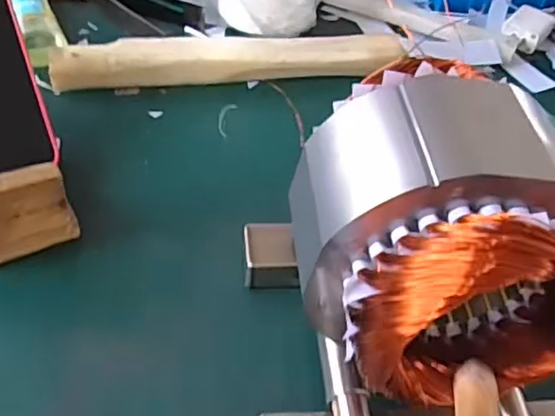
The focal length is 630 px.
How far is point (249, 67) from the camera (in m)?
0.57
